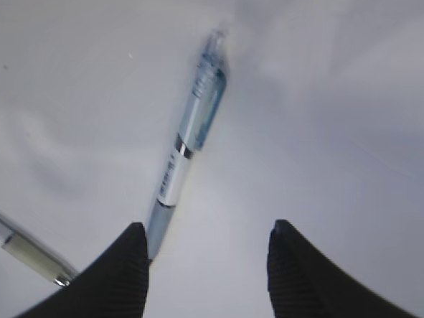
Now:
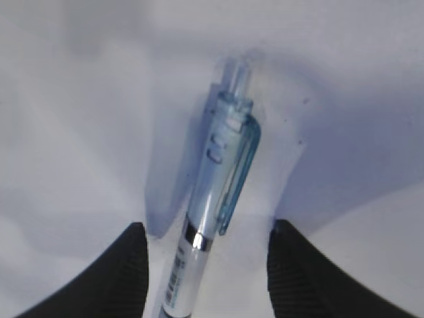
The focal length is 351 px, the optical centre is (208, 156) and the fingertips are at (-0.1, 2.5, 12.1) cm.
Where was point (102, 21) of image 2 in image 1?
out of view
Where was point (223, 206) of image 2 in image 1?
[200, 132]
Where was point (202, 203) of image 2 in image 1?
[187, 123]
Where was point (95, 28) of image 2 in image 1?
out of view
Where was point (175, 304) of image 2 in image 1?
[166, 195]
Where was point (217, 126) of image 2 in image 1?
[200, 75]
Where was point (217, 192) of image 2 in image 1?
[197, 118]
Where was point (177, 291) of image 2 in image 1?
[168, 185]
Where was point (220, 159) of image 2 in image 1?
[201, 96]
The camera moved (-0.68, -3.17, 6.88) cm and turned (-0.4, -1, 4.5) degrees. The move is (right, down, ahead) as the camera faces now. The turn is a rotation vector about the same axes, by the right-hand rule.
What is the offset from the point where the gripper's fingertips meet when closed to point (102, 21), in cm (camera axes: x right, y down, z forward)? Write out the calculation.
Same point in image 1: out of view, so can't triangulate
Estimated depth: about 10.2 cm
Right of the camera = (x - centre x) * depth / focal length = (102 - 208) * 10.2 / 351 = -3.1 cm
Down from the camera = (y - centre y) * depth / focal length = (21 - 156) * 10.2 / 351 = -3.9 cm
From the fingertips = (right, down, depth) - fingertips = (-3.1, -3.9, 10.2) - (-0.1, 2.5, 12.1) = (-3.0, -6.4, -1.9) cm
Between the fingers? no
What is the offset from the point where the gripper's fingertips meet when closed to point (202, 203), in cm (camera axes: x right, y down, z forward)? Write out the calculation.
Same point in image 1: (187, 123)
Lens distortion: small
Corrected for the turn = (187, 123) rotated by (0.4, 1, -4.5) degrees = (191, 122)
Parallax in y = 122 - 203 = -81 px
Pixels from centre = 122 - 156 = -34 px
Depth = (focal length * move down - pixels from centre * move ahead) / parallax = (351 * (-3.17) - (-34) * 6.88) / (-81) = (-1112.67 - (-233.92)) / (-81) = -878.75 / (-81) = 10.8 cm
Right of the camera = (x - centre x) * depth / focal length = (202 - 208) * 10.8 / 351 = -0.2 cm
Down from the camera = (y - centre y) * depth / focal length = (203 - 156) * 10.8 / 351 = 1.4 cm
From the fingertips = (right, down, depth) - fingertips = (-0.2, 1.4, 10.8) - (-0.1, 2.5, 12.1) = (-0.1, -1.1, -1.3) cm
Between the fingers? maybe
